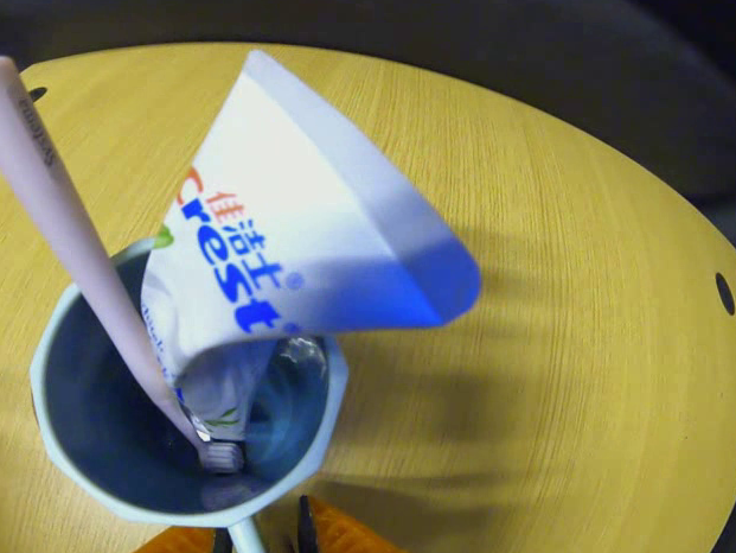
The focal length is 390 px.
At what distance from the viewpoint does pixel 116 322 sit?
7.0 centimetres

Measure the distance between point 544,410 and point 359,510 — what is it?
119 millimetres

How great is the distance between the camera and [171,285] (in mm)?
66

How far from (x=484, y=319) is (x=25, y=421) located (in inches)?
10.08

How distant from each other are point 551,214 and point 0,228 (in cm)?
38.8

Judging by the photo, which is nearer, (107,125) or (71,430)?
(71,430)

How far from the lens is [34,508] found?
100mm

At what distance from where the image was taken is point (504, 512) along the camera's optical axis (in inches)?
6.19

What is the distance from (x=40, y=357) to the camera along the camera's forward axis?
0.213 ft

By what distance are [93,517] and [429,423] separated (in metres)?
0.177

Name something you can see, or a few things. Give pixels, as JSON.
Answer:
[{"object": "cup", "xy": [119, 478]}]

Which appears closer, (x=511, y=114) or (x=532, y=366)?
(x=532, y=366)

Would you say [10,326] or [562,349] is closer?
[10,326]

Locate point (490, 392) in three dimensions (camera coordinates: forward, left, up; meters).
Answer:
(0.184, -0.067, -0.063)

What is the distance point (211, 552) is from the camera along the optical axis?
7.2 centimetres

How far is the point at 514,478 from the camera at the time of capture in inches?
6.55

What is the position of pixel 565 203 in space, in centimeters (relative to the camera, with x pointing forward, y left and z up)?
(27.4, -16.3, 7.2)

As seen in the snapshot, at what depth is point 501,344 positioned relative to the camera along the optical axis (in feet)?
0.651
